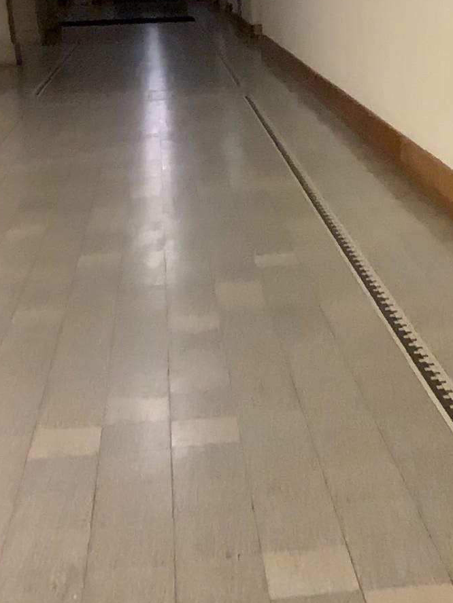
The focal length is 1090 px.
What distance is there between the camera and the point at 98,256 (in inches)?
196

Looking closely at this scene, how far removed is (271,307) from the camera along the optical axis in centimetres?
421

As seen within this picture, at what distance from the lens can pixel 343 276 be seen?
4.51 meters

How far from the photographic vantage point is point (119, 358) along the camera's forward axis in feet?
12.4

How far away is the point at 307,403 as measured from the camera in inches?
131

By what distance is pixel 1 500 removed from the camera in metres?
2.83

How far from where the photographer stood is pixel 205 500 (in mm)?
2781

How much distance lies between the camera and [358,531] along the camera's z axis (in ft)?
8.47

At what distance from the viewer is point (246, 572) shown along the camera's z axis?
8.00ft
